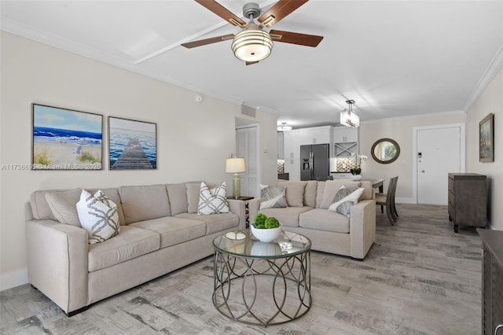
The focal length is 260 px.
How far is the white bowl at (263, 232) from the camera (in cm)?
225.6
